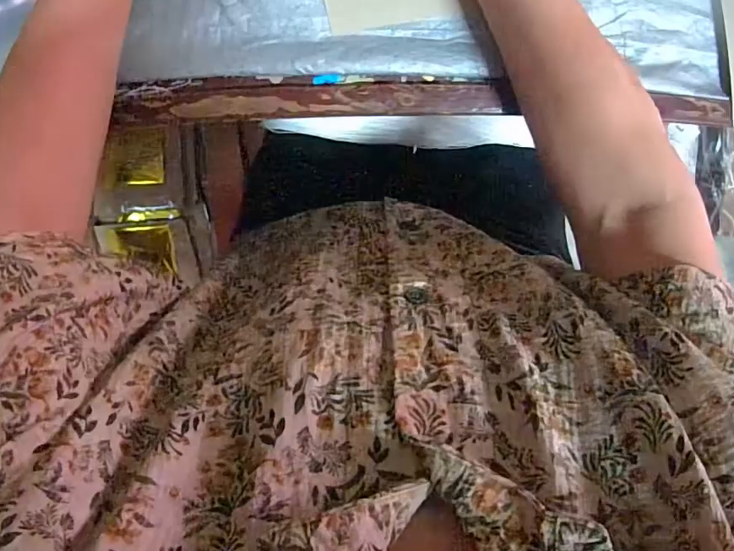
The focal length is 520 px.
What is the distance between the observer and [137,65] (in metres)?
0.331

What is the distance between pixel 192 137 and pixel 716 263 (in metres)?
0.812

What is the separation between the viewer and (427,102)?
1.084 ft

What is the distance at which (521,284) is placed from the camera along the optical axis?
0.926 ft

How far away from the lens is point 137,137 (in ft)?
2.833

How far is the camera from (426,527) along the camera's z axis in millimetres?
191

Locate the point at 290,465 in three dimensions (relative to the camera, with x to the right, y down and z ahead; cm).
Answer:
(-2.9, 7.8, 20.1)

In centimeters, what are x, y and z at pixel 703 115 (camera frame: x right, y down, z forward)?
(26.6, -11.1, 32.8)

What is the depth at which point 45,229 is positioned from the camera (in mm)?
252

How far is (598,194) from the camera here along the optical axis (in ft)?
0.906

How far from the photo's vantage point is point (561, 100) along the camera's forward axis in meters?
0.275

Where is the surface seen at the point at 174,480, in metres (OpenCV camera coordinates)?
(-0.076, 0.088, 0.196)

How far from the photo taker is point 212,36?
0.324 metres
